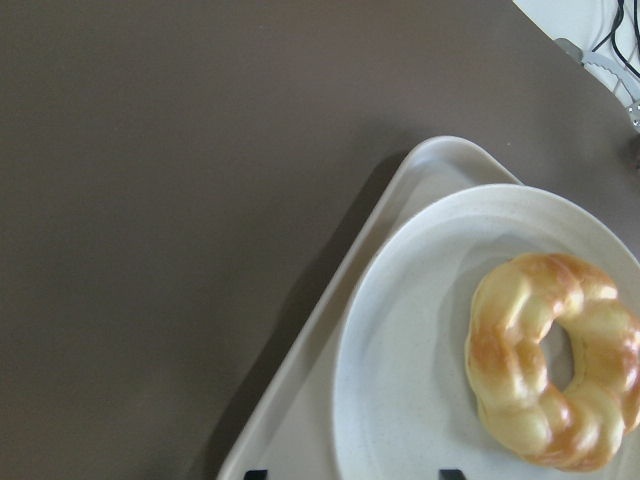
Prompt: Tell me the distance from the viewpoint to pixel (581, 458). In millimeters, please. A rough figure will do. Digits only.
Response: 211

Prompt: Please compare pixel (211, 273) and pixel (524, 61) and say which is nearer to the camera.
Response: pixel (211, 273)

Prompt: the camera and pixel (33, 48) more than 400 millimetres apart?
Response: Nope.

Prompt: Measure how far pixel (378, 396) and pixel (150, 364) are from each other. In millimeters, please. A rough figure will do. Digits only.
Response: 97

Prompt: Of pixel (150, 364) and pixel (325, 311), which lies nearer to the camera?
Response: pixel (150, 364)

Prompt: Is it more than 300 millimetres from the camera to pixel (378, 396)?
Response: Nope.

